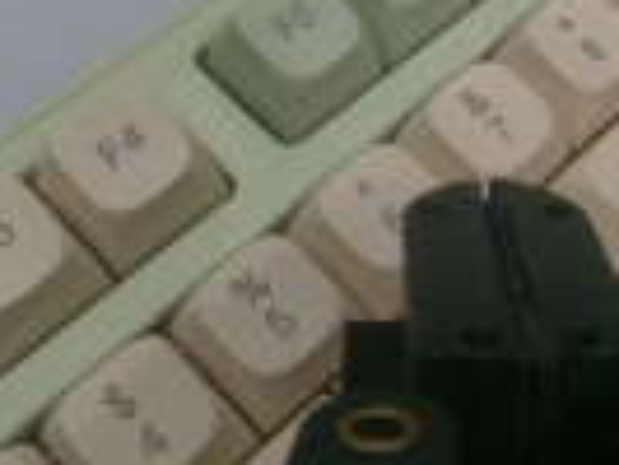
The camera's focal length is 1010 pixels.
Determine whether the spot at pixel [155, 62] is positioned at a distance of less than 9 centimeters from the camera. Reply YES or NO.
NO

how far is it the spot at pixel [193, 309] to the spot at pixel [155, 62]
4.0 centimeters

How much extra depth does the spot at pixel [197, 16] have over the spot at pixel [179, 313]?
2.4 centimeters

Please report the distance between the lens and the spot at pixel [239, 225].
12.9 centimeters

Report the depth value at the spot at pixel [193, 309].
11.6 centimeters

How far is the spot at pixel [276, 439] from where the picture was taken?
11.3 centimeters

